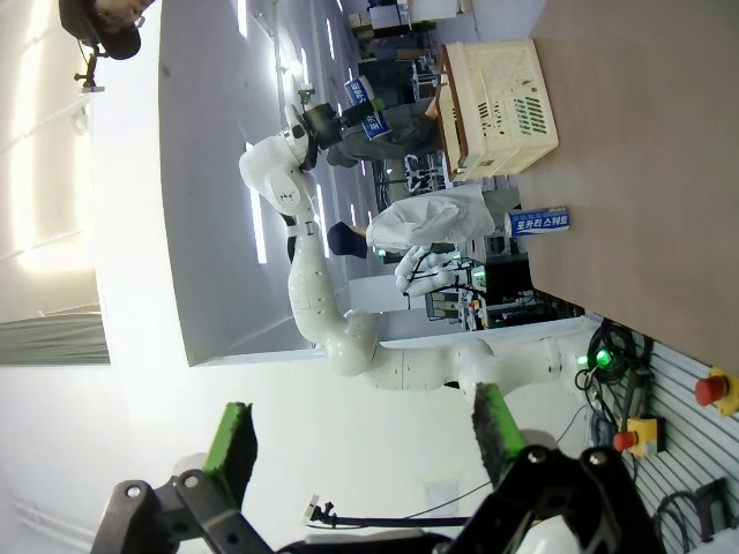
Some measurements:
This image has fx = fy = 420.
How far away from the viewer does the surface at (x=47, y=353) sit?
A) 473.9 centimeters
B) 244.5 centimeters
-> B)
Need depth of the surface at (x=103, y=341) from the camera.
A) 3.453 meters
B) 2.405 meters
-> B)
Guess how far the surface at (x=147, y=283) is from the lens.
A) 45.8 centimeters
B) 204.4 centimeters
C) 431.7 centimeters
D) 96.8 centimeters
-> B)
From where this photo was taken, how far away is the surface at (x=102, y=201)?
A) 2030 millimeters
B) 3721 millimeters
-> A)
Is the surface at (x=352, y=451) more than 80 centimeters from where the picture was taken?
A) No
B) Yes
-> B)
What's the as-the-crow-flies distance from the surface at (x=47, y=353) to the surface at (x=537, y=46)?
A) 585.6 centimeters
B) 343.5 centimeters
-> B)
